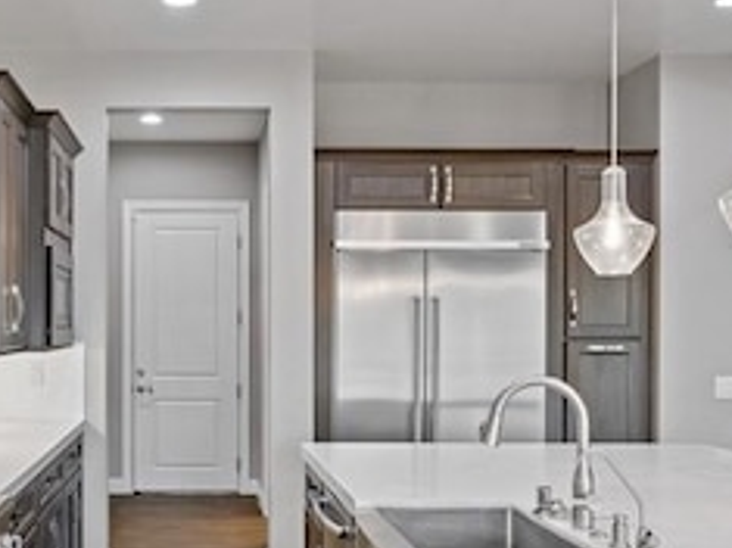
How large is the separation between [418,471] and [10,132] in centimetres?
213

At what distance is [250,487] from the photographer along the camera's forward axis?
814cm

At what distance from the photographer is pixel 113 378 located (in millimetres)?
7891

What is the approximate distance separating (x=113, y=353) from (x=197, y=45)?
325cm

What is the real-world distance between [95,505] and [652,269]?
3.39m

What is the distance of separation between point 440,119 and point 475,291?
1356 millimetres

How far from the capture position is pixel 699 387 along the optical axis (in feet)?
20.1

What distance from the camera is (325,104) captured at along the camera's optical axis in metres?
6.58

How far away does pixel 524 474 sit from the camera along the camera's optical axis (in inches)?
134

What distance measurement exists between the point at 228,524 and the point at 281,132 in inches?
113

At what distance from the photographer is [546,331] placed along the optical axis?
5.96 m

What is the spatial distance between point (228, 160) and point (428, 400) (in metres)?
3.29

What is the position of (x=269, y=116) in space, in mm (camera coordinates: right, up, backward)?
(-557, 871, -5736)

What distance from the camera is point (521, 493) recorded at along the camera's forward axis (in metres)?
3.04

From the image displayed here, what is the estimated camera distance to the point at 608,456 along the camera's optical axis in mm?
3795

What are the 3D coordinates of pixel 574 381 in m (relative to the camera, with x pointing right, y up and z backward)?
(1.14, -0.62, -6.03)

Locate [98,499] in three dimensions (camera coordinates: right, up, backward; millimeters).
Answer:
(-1484, -1254, -5430)

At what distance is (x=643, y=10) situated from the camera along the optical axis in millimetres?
5358
